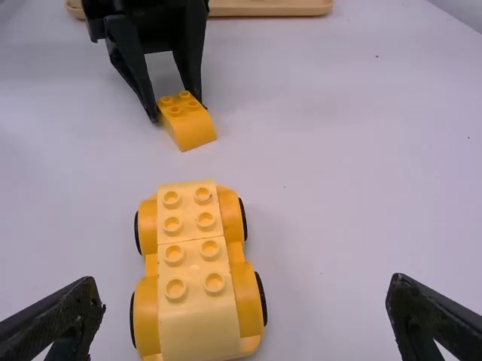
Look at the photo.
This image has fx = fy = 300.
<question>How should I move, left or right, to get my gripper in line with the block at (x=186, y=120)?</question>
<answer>left</answer>
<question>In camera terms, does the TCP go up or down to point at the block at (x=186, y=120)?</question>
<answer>up</answer>
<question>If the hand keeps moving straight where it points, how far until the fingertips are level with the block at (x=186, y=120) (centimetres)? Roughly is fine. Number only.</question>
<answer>16</answer>
